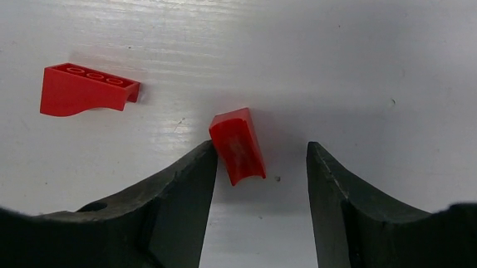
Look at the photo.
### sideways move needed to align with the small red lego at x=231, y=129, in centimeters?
1.2 centimeters left

